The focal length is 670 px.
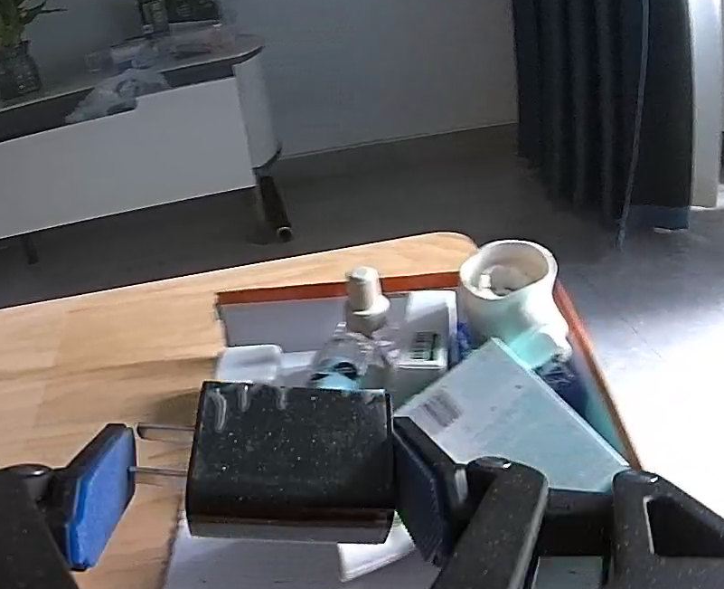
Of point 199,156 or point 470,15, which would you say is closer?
point 199,156

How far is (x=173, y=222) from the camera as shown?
66.24 inches

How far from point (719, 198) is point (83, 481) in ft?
5.584

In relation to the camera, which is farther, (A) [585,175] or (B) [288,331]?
(A) [585,175]

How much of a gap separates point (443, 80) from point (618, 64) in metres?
0.625

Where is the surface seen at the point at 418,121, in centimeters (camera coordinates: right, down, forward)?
(16.4, -47.2, 181.9)

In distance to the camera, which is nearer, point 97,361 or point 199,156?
point 97,361

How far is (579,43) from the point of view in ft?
4.281

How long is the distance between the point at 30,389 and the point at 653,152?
4.030 ft

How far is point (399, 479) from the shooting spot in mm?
121

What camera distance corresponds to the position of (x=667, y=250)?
4.326 feet

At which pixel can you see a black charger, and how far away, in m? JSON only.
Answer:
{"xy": [291, 460], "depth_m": 0.122}

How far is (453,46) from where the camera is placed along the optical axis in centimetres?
171.8

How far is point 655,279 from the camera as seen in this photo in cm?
122.5

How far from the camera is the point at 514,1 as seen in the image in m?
1.566

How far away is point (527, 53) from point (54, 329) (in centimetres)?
141.1

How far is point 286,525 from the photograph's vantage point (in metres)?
0.116

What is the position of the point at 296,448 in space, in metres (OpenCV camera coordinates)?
(-0.012, 0.029, 0.124)
